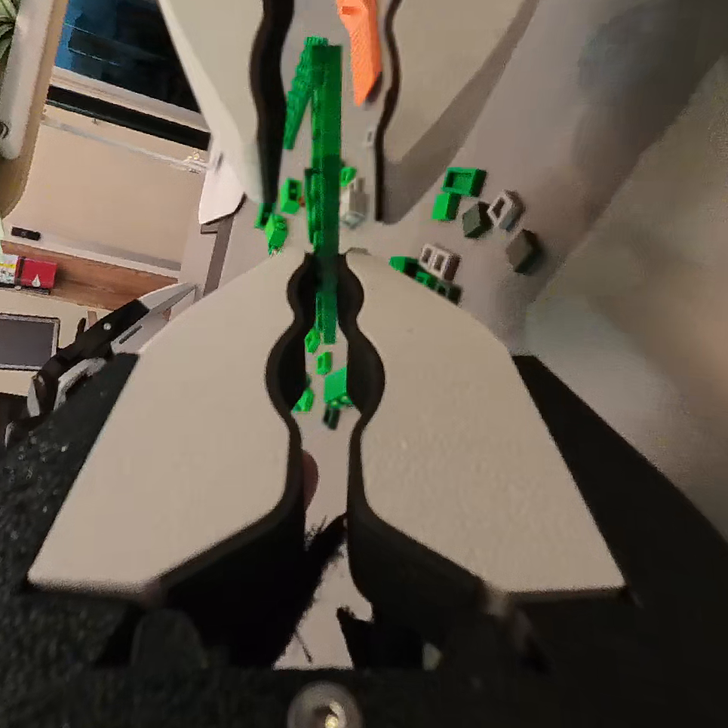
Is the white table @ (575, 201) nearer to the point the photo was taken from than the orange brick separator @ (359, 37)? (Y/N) Y
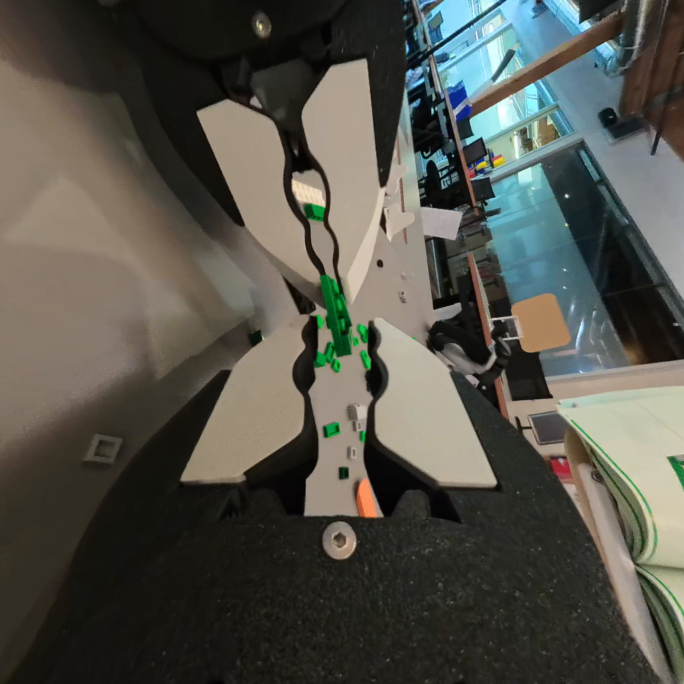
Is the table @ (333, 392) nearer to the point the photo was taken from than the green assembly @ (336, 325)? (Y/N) N
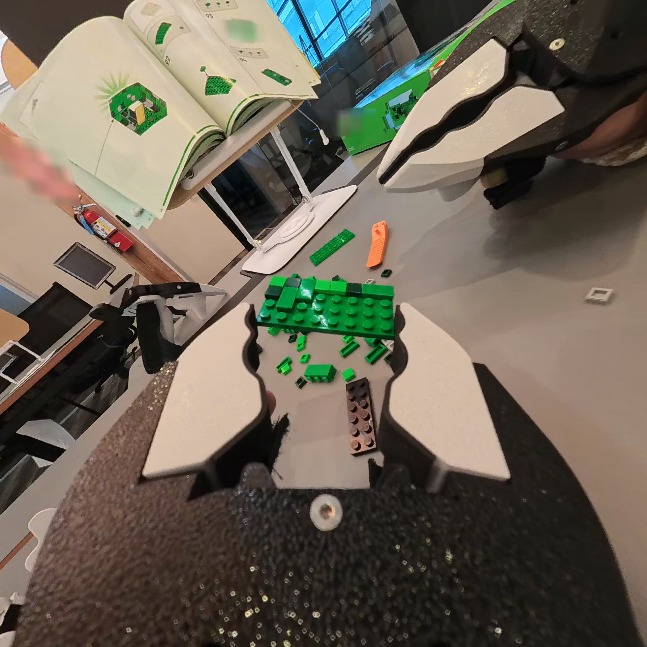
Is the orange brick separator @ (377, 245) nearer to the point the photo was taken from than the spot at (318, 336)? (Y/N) N
